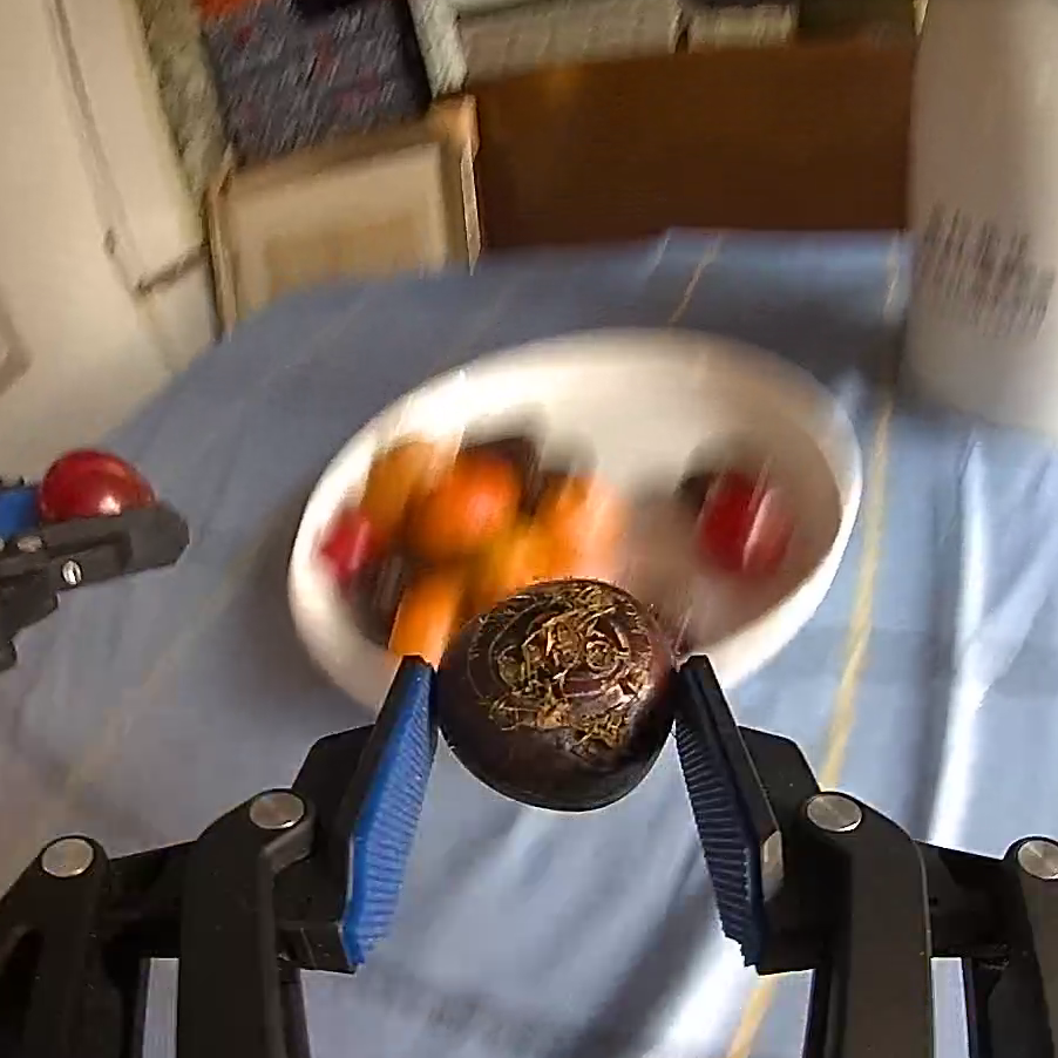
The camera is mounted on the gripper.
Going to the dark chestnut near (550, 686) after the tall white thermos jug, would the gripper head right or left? left
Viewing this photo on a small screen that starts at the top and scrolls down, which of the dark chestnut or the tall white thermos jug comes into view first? the tall white thermos jug
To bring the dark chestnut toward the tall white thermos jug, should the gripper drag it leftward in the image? no
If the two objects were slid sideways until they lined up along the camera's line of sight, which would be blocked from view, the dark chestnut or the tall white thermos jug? the tall white thermos jug
